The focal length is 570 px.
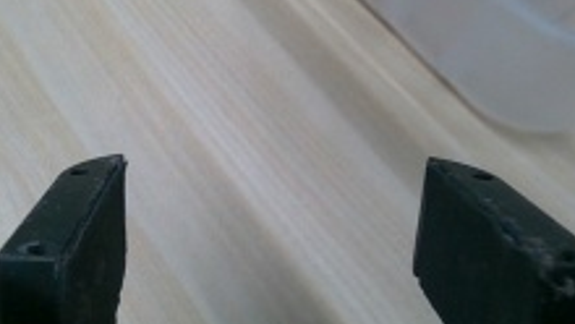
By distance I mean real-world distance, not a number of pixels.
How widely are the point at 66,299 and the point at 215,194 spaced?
9.3cm

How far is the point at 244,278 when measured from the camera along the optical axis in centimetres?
14.8

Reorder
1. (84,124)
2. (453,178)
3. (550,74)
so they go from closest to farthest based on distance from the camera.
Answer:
(453,178), (550,74), (84,124)

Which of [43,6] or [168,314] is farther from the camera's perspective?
[43,6]

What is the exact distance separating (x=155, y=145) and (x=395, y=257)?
7.4 cm

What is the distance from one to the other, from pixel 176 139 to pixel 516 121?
94mm

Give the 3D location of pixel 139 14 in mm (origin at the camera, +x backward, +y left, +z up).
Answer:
(-184, 49, 49)

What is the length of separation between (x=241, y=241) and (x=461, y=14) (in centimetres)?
7.9

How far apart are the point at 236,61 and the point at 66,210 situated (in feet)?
0.35

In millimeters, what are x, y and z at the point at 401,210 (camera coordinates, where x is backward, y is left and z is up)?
(-157, -30, -13)

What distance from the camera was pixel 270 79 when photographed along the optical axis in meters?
0.17

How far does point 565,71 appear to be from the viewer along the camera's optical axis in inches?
5.06

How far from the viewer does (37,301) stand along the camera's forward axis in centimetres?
6.5

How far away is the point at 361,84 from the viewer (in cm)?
17.3

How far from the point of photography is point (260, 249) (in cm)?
15.2

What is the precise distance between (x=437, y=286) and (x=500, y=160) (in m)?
0.08

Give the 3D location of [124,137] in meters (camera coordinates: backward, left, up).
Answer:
(-0.165, 0.049, 0.007)

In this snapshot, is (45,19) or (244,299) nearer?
(244,299)

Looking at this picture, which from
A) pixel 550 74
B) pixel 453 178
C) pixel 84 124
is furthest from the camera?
pixel 84 124

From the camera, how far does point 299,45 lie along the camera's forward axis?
0.588 feet

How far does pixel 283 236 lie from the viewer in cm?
15.3

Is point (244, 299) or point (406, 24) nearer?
point (244, 299)

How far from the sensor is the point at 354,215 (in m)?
0.16
